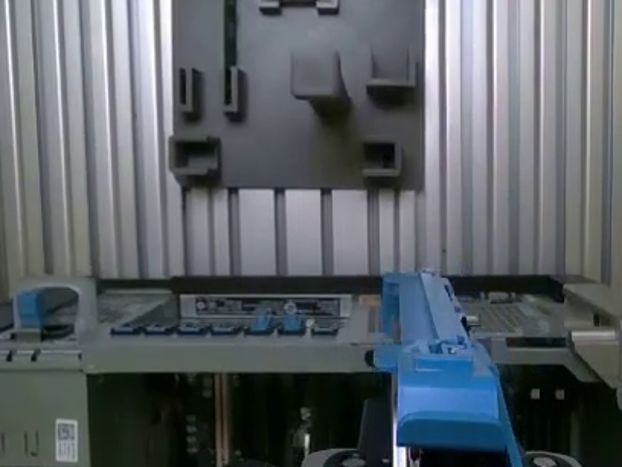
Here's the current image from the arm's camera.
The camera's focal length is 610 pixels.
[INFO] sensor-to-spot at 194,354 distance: 353 millimeters
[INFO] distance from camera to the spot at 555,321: 380 millimeters
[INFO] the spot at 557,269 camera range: 495 millimeters
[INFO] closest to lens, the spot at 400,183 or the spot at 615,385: The spot at 615,385
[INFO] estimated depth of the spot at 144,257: 526 millimeters
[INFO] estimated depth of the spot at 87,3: 520 millimeters
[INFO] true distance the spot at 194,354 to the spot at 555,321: 228 millimeters
